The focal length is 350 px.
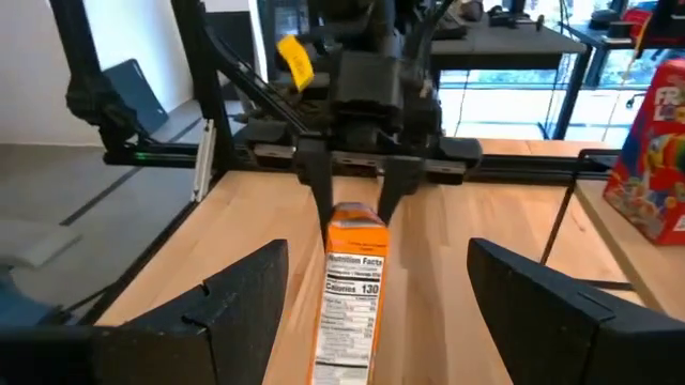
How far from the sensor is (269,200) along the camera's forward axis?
2.001 ft

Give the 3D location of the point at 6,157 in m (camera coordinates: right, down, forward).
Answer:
(-2.727, -0.284, 2.744)

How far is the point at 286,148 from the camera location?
0.906ft

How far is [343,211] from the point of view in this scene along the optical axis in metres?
0.244

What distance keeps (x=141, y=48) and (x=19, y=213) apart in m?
1.726

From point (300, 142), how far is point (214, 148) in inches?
18.42

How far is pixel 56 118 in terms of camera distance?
2859mm

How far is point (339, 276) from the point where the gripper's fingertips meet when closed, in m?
0.111

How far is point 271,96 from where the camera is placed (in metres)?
0.615

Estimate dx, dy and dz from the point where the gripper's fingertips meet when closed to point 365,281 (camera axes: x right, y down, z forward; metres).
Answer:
(0.000, 0.036, 0.106)

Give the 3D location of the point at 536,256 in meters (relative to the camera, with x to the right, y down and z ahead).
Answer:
(0.256, 0.085, 0.469)

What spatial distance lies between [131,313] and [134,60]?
3279 millimetres

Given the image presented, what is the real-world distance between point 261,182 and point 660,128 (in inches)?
22.29

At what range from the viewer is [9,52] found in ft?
8.517

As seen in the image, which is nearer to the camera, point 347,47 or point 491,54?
point 347,47

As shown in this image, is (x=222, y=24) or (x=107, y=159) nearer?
(x=107, y=159)

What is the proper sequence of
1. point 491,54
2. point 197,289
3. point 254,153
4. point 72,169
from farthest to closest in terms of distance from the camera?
point 72,169 > point 491,54 > point 254,153 > point 197,289

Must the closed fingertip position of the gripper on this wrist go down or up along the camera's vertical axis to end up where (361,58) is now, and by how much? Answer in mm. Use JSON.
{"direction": "up", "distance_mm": 104}

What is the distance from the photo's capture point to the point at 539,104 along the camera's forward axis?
2959 millimetres

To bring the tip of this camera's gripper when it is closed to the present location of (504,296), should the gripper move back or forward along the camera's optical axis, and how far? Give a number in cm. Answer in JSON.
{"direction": "back", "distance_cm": 2.5}

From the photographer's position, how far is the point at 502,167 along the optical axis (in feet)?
2.106

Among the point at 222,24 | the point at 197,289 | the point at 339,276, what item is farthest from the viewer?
the point at 222,24

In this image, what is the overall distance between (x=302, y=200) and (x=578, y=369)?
558mm

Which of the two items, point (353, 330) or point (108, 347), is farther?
point (353, 330)

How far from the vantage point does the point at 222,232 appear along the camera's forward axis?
542mm

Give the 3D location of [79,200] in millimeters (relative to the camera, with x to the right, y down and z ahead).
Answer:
(-1683, 45, 2150)

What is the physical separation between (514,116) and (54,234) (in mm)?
3088
